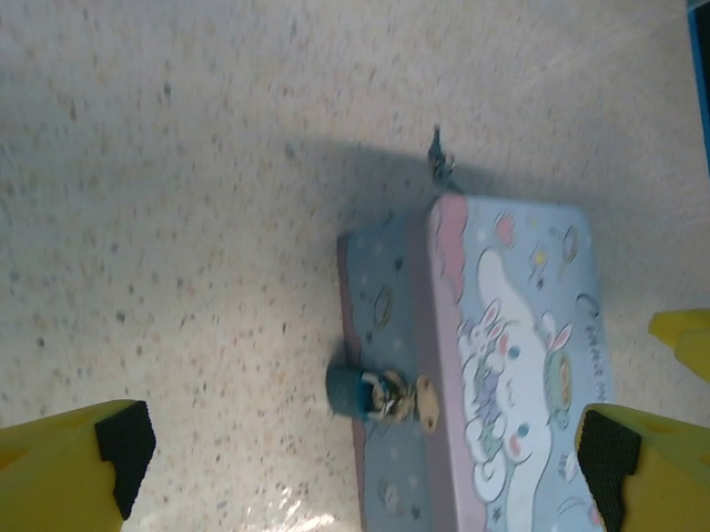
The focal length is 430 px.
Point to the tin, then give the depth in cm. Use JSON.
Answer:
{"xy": [499, 355], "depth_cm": 19.1}

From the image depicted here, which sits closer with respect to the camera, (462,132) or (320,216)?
(320,216)

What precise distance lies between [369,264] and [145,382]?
0.112 m

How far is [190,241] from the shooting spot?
0.643 feet

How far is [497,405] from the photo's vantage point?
186mm

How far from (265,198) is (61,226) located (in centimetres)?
8.9

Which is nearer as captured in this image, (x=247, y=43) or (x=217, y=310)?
(x=217, y=310)

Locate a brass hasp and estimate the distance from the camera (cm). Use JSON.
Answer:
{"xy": [427, 401], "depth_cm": 17.8}

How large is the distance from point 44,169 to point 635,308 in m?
0.486

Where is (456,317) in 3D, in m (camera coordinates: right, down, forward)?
(0.042, 0.022, 0.179)

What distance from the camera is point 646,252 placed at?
1.507ft

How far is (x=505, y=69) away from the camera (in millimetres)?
355

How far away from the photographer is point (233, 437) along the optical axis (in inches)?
7.69

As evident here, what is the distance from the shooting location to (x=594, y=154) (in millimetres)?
422

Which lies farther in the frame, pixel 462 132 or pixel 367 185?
pixel 462 132

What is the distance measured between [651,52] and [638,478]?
25.71 inches

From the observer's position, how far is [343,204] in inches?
9.68

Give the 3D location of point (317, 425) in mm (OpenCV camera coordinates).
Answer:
(-19, 81, 220)

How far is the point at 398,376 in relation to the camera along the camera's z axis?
0.195m

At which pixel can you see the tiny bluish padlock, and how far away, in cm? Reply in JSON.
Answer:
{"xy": [357, 394], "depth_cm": 20.5}
